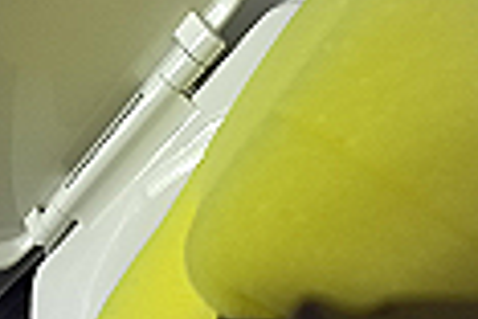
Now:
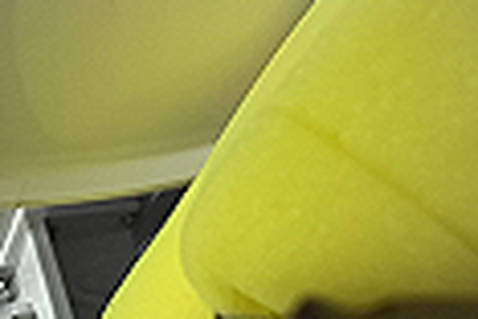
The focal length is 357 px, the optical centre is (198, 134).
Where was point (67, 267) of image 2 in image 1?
out of view
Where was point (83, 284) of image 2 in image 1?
out of view
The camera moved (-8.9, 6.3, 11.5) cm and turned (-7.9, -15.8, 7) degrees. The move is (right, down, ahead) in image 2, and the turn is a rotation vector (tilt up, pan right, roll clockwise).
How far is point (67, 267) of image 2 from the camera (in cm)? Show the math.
In image 1: out of view, so can't triangulate
Depth: about 79.8 cm
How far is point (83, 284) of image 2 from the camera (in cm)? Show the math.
In image 1: out of view, so can't triangulate
Depth: about 78.7 cm
